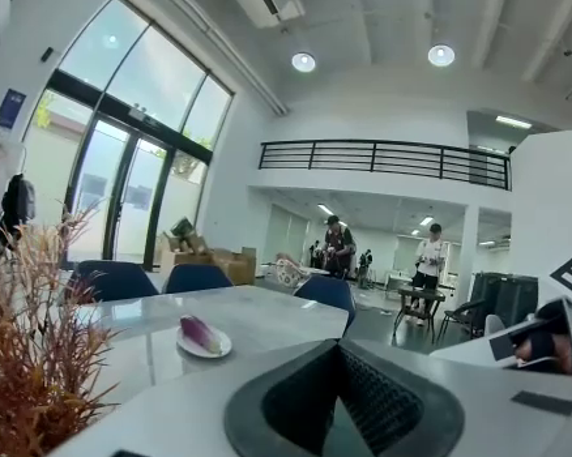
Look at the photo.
(1) What's the range from the camera to the surface at (340, 167)? In feet, please.
Solution: I'd say 14.5 feet.
(2) Camera-to-surface at (388, 150) range? In feet, please.
Solution: It's 12.6 feet away.
(3) Looking at this photo, what's the depth of the surface at (389, 72)? In feet, please.
Solution: Estimated at 13.0 feet.
(4) Let me know the depth of the surface at (340, 118). In feet, please.
Solution: It's roughly 15.0 feet from the lens.
(5) How far is the surface at (414, 205) from me, looking through this camera? In feet, please.
Solution: It's roughly 13.5 feet from the lens.
